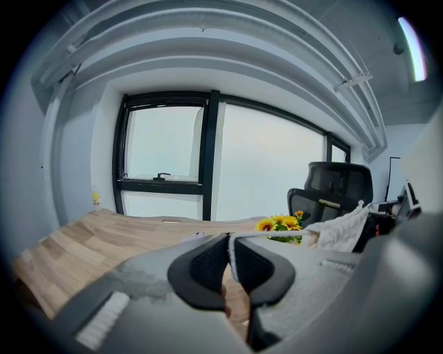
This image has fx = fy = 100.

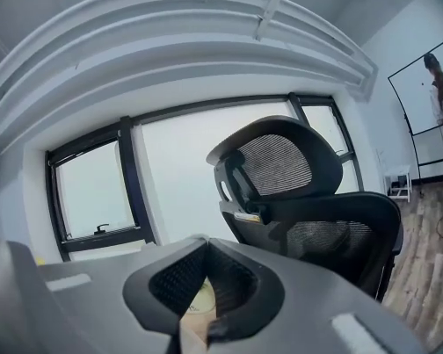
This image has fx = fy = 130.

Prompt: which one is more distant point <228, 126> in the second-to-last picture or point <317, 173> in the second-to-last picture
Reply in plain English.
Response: I think point <228, 126> in the second-to-last picture.

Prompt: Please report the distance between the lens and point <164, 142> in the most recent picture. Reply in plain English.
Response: Looks like 38.0 inches.

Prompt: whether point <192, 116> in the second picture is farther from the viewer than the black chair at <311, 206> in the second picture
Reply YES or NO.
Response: YES

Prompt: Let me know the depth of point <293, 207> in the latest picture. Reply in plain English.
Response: 8.4 inches from the camera.

